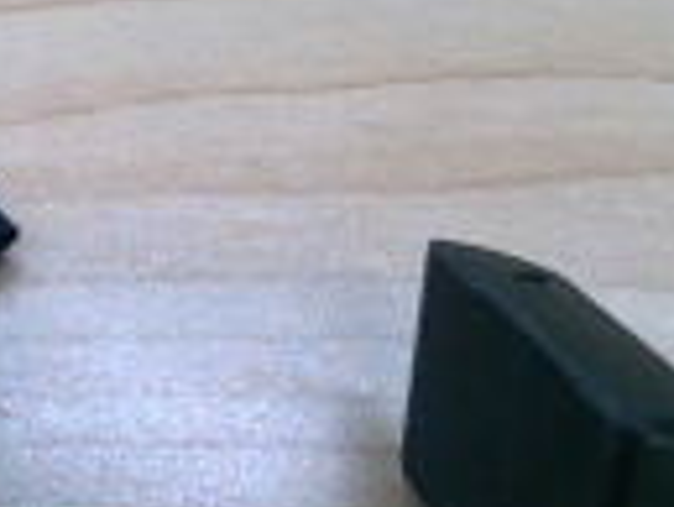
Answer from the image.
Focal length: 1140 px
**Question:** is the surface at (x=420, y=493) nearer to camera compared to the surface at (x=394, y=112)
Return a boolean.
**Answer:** true

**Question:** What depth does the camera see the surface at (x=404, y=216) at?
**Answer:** approx. 13.3 cm

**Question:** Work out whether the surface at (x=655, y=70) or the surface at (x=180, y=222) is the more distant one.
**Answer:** the surface at (x=655, y=70)

